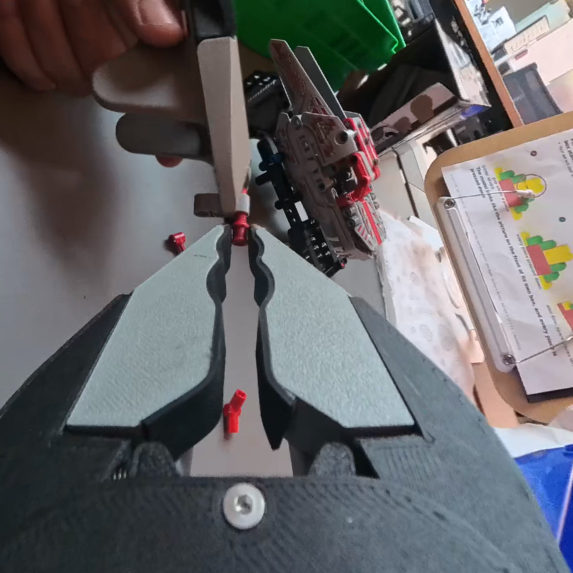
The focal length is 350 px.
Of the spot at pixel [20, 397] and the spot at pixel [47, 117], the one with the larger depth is the spot at pixel [47, 117].
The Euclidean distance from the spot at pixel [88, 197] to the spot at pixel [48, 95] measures 0.06 m.
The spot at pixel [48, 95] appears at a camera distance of 0.17 m.
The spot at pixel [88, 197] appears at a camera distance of 0.18 m.
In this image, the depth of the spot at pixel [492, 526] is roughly 0.06 m.
